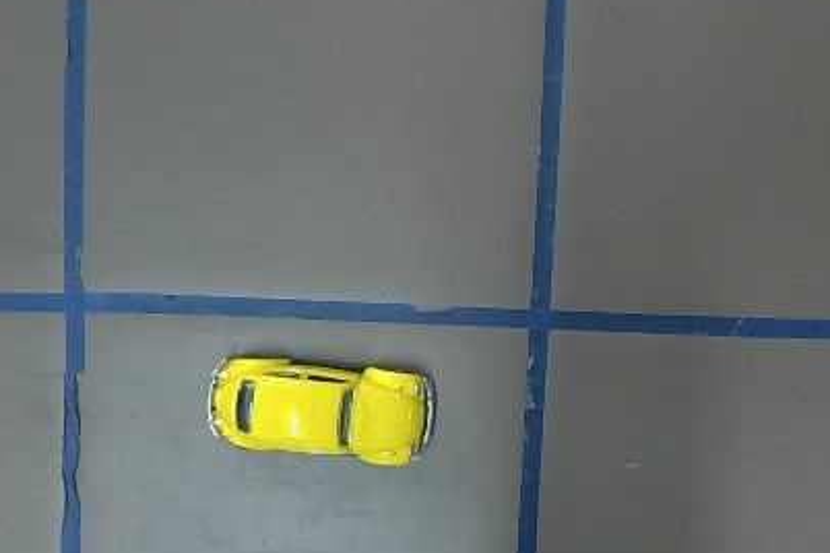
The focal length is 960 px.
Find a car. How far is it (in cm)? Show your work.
Location: (271, 405)
Edge pixels: (208, 395), (432, 423)
Size in pixels = sqrt((432 - 208)^2 + (423 - 395)^2) = 226 px
Actual size ≈ 11.3 cm
Distance from the camera = focal length * actual size / size in pixels = 960 * 11.3 / 226 = 48.0 cm
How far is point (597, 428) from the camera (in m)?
0.495
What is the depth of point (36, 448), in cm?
50.5
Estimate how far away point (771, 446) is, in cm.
49.3
